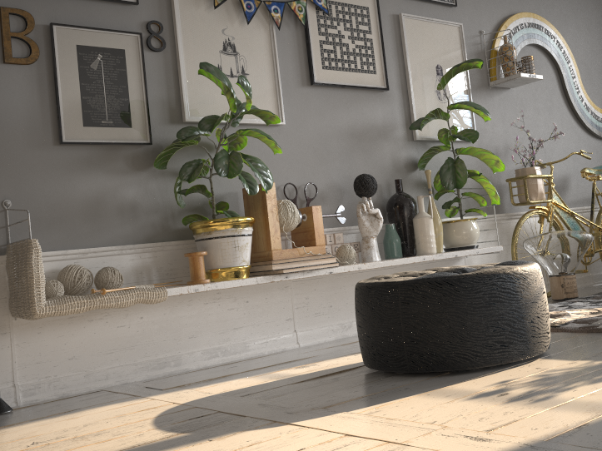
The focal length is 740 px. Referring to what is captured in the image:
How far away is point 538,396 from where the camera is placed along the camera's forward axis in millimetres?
2022

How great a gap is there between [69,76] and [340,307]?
71.5 inches

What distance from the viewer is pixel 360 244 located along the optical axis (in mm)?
3998

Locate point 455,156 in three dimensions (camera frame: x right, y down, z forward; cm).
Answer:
(93, -42, 440)

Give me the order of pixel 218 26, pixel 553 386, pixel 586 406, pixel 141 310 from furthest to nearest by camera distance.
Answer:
pixel 218 26 → pixel 141 310 → pixel 553 386 → pixel 586 406

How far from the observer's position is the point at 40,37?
10.5 feet

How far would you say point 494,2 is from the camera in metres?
5.13

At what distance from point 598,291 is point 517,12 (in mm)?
2102

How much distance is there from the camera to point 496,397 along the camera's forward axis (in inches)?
81.7

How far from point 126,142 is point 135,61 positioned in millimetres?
393

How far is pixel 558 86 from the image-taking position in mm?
5499

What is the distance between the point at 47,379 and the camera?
10.1 feet

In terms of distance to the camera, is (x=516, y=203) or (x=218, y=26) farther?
(x=516, y=203)

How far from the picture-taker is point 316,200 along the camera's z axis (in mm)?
4001

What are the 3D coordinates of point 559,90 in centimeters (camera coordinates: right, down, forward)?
(199, -104, 551)

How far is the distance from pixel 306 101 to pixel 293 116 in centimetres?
13

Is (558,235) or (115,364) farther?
(558,235)

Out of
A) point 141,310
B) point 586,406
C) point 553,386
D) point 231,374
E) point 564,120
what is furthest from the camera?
point 564,120

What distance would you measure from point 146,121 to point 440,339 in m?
1.74

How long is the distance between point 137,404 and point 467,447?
144cm

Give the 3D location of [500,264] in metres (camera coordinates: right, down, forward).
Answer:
(0.75, 0.15, 2.74)

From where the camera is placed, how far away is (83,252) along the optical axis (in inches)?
126

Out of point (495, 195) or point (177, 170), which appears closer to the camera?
point (177, 170)
